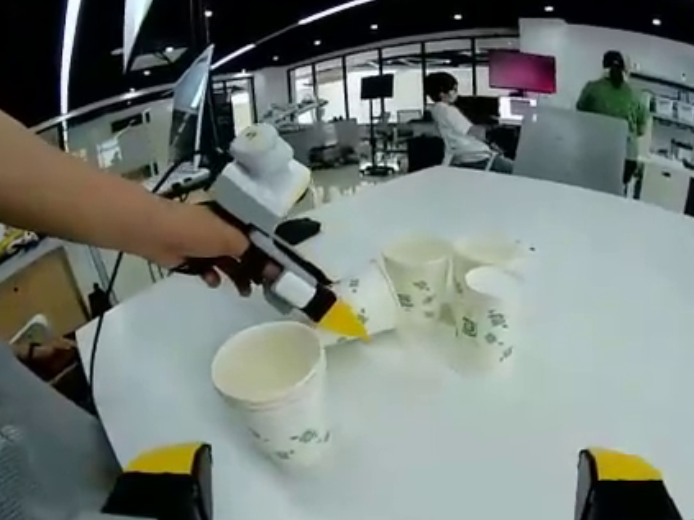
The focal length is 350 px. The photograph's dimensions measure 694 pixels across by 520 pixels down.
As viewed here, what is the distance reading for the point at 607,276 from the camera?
1.340ft

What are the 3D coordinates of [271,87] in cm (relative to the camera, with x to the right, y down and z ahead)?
(-140.3, -305.0, 551.6)

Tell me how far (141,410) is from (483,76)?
5925mm

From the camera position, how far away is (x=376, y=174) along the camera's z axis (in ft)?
16.02

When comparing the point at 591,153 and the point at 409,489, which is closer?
the point at 409,489

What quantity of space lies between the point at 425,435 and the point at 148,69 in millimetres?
6645

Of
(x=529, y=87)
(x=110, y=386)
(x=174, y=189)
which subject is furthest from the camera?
(x=529, y=87)

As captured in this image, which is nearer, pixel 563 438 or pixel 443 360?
pixel 563 438

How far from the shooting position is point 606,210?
2.257 ft

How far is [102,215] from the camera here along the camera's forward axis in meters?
0.20

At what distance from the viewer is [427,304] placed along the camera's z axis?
0.35 m

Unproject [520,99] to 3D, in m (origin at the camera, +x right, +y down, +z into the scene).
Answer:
(1.467, -1.459, 2.536)

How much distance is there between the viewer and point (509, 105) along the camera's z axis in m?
2.61

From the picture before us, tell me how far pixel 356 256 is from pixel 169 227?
349mm

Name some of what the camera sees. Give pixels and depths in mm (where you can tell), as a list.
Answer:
- group (456, 282)
- lone cup (273, 386)
- held cup (369, 299): 318 mm

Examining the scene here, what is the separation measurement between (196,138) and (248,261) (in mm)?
424

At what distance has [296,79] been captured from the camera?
5507 millimetres

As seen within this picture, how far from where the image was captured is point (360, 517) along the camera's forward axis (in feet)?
0.59
